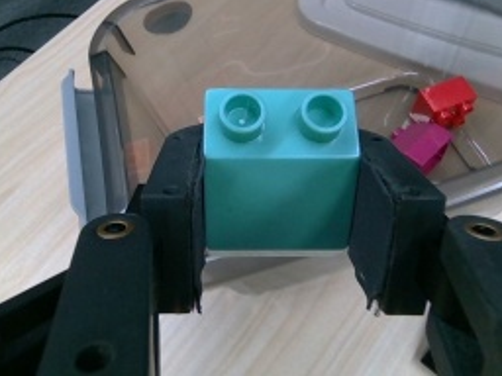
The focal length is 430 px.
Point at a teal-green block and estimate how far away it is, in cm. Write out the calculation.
Location: (279, 132)
Edges: (281, 89), (281, 253)
Size in the image = 253 − 89 = 164 px
True size ≈ 3.8 cm
Depth = focal length × true size / size in the image = 430 × 3.8 / 164 = 10.0 cm
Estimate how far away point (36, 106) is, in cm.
38.4
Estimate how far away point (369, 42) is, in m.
0.344
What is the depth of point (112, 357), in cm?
4.7
